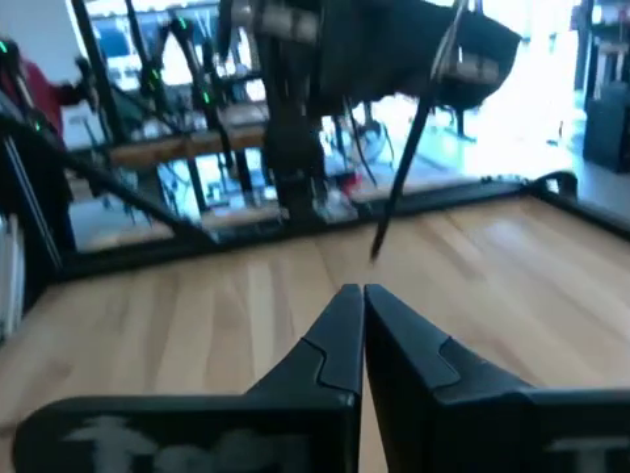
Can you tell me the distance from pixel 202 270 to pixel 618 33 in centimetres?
386.1

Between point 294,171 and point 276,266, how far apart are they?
0.437ft

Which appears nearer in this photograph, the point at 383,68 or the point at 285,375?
the point at 285,375

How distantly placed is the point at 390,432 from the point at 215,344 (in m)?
0.370

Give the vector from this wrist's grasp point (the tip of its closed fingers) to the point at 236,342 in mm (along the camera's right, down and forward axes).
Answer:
(-91, 86, 317)

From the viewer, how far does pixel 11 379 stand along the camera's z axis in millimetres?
422

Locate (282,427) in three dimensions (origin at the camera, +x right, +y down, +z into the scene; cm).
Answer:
(-0.3, 1.5, 3.4)

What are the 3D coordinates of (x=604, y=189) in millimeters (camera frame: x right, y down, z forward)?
(1856, -299, 2672)

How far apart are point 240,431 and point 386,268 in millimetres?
494

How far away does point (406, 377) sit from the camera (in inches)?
2.80

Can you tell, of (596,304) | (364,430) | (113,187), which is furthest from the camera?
(113,187)

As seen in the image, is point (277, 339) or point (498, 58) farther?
point (277, 339)

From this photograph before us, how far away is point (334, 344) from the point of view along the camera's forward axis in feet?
0.239

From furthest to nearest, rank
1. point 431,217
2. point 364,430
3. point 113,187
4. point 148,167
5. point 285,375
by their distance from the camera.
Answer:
point 148,167, point 431,217, point 113,187, point 364,430, point 285,375

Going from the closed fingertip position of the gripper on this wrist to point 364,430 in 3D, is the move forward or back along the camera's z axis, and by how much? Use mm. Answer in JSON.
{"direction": "forward", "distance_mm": 200}

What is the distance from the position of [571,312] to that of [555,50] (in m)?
4.502

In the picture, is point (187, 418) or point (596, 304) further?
point (596, 304)

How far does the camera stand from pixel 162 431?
0.113 feet

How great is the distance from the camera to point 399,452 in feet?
0.252

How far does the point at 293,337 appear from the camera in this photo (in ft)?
1.385

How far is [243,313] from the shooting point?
1.548 feet

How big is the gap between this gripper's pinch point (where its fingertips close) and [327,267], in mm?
436

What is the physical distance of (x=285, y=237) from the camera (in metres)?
0.634

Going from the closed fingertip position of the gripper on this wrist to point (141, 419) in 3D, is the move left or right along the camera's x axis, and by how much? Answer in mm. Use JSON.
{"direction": "left", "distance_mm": 28}

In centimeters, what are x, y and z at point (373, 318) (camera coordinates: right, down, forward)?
(1.2, 1.7, 8.9)

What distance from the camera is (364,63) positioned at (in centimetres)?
21.9

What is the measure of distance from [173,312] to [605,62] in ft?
13.158
